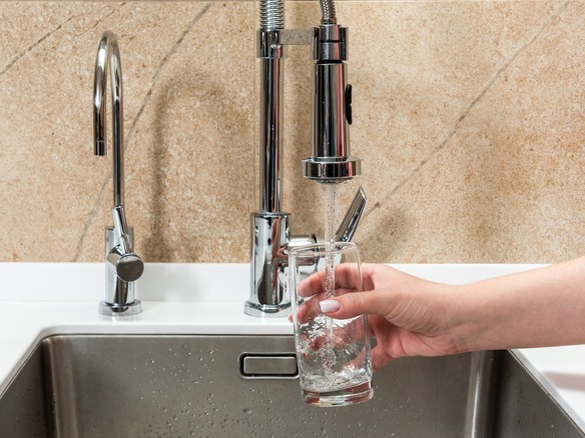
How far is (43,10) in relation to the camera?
1006 mm

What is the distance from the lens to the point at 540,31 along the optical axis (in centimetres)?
104

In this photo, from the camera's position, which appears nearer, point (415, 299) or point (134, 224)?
point (415, 299)

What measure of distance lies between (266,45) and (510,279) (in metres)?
0.38

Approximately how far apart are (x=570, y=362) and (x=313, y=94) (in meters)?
0.38

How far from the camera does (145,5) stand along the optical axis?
101 cm

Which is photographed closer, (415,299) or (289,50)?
(415,299)

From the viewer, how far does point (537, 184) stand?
3.51ft

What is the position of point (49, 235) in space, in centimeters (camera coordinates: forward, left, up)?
(105, 31, -2)

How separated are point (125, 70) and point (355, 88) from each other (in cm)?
29

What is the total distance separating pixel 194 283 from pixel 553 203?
48cm

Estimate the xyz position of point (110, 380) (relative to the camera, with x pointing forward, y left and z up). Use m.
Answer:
(0.95, 0.21, -0.19)

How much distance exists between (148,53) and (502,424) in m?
0.61

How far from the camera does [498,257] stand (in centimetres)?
109

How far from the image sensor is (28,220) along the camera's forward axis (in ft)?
3.44

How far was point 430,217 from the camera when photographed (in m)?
1.08

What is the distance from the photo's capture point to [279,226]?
3.24 feet

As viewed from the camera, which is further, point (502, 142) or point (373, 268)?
point (502, 142)

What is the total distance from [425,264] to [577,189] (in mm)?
219

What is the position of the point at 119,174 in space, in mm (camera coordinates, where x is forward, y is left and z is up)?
(955, 202, 52)

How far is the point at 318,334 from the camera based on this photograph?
751mm
